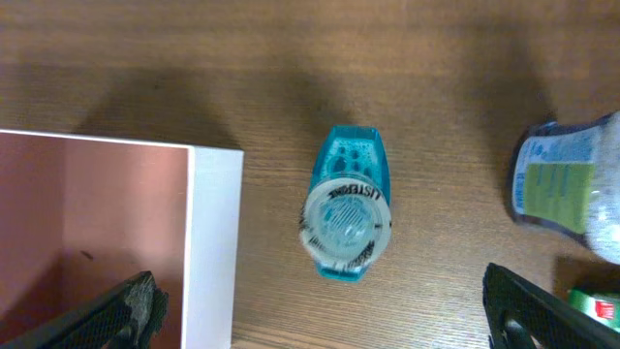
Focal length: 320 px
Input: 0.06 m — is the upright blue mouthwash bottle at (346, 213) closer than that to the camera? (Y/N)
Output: N
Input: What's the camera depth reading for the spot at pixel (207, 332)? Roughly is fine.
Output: 0.24 m
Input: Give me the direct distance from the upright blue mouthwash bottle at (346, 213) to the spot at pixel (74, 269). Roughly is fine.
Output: 0.35 m
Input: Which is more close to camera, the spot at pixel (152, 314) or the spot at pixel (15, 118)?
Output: the spot at pixel (152, 314)
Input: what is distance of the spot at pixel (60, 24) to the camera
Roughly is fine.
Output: 0.32 m
